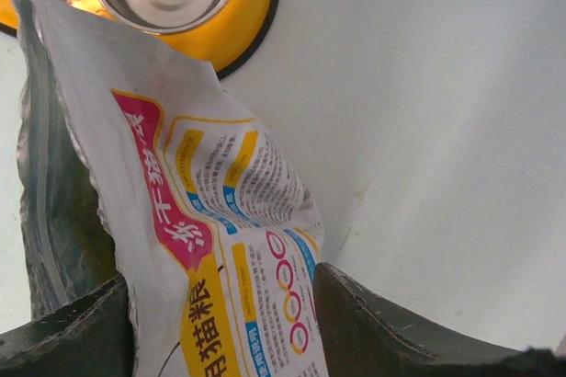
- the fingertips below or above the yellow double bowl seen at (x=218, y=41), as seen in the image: Below
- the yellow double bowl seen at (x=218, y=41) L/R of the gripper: Left
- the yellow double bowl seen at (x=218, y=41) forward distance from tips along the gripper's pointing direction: 0.277 m
